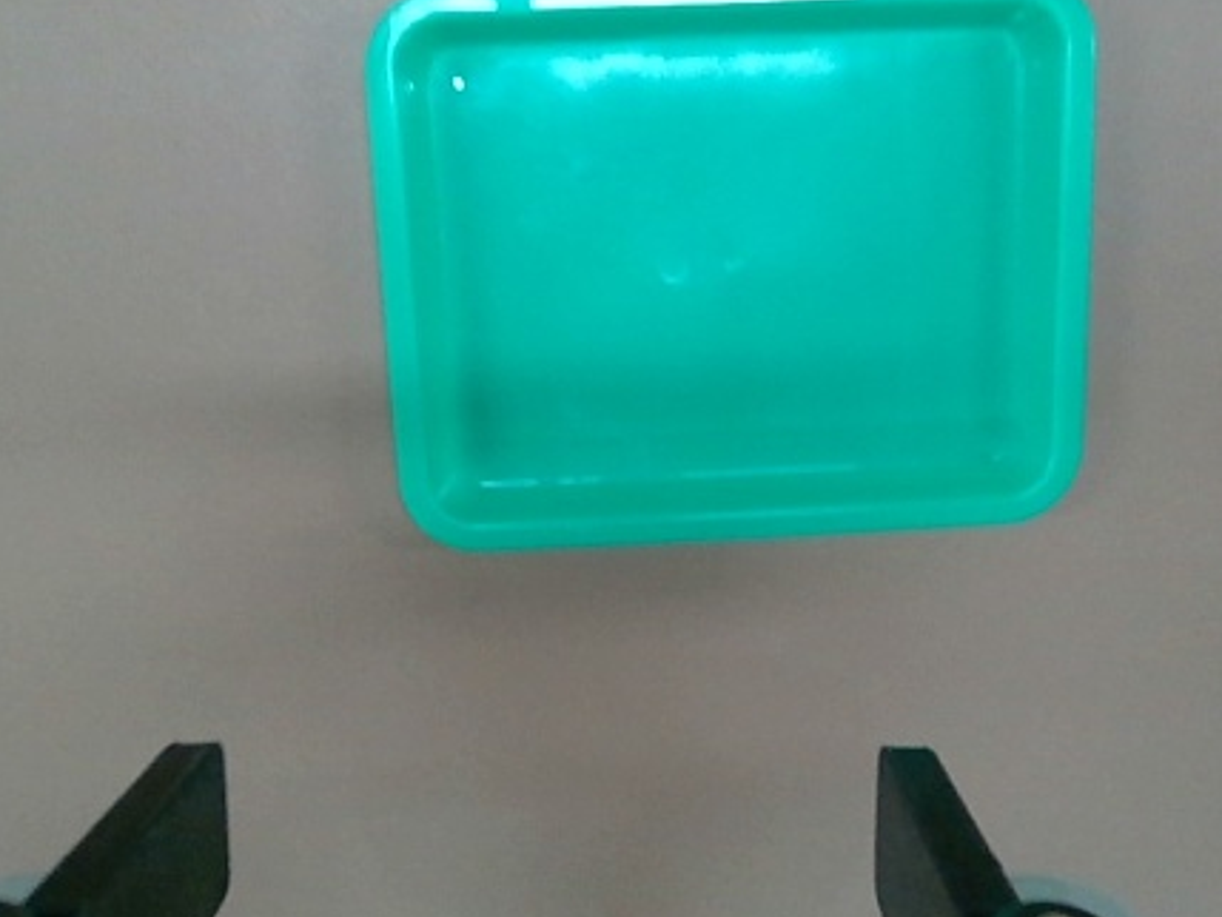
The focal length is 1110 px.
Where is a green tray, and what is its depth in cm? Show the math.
Pixel: (739, 240)
Edge pixels: (383, 270), (1089, 246)
Size in pixels = √((1089 - 383)² + (270 - 246)²) = 706 px
Physical size ≈ 32.8 cm
Distance = focal length × physical size / size in pixels = 1110 × 32.8 / 706 = 51.6 cm
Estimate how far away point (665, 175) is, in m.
0.531
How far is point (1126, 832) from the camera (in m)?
0.606
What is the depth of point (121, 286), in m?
0.531
